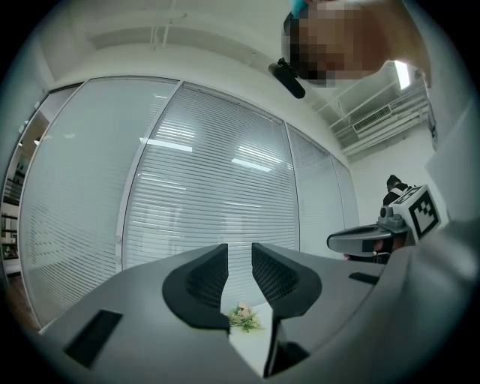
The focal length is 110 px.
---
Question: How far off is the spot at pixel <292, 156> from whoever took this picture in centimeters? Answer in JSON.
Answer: {"answer_cm": 96.6}

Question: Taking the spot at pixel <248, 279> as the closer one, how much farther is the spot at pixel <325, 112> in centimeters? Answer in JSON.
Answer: {"answer_cm": 127.8}

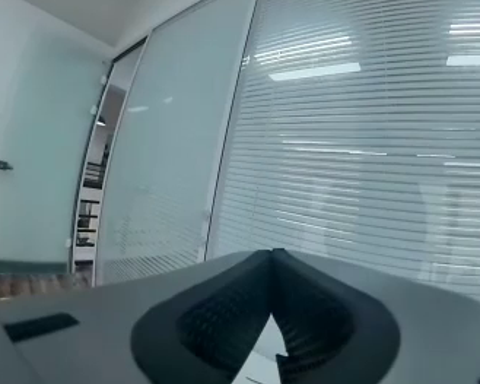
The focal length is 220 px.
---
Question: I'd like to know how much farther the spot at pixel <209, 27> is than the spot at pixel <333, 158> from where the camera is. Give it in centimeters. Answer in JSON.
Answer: {"answer_cm": 37.1}

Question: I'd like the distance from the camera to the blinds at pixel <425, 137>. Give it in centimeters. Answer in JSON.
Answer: {"answer_cm": 41.5}

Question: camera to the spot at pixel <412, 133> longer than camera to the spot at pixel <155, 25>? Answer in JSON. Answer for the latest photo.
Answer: {"answer": false}

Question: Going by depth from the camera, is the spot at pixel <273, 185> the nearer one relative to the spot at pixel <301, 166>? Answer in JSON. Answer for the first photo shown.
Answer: {"answer": true}

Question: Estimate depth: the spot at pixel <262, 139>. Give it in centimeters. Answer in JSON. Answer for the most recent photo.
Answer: {"answer_cm": 71.1}

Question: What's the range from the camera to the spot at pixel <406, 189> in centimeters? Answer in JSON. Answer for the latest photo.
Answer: {"answer_cm": 44.8}

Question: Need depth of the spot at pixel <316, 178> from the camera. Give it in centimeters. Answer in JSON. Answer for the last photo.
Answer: {"answer_cm": 59.3}

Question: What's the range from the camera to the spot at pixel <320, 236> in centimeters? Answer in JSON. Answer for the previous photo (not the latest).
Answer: {"answer_cm": 90.5}

